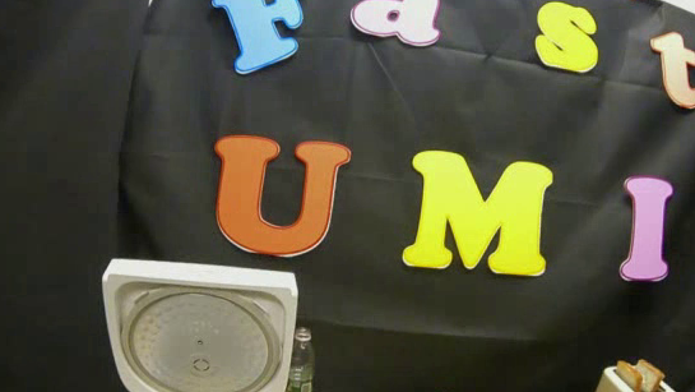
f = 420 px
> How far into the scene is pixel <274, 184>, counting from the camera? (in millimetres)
Around 896 mm.
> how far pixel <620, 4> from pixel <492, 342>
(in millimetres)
Around 1077 mm.
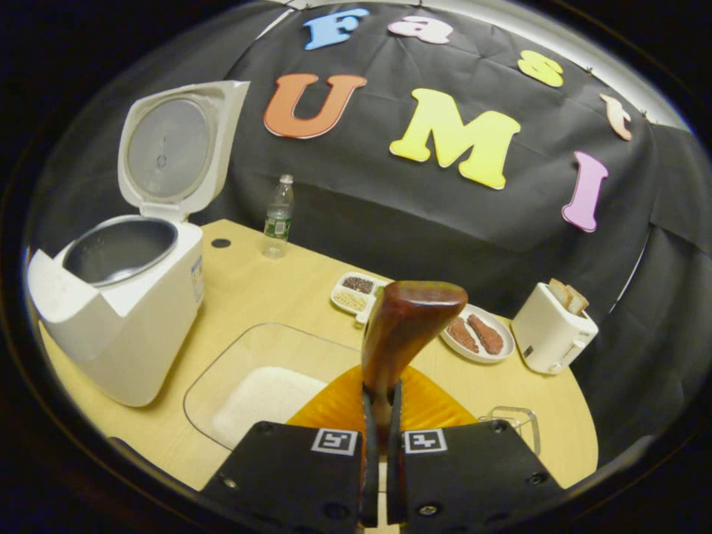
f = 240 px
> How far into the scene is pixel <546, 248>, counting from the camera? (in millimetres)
Around 581 mm.
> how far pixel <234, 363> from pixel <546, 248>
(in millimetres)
Around 859 mm.
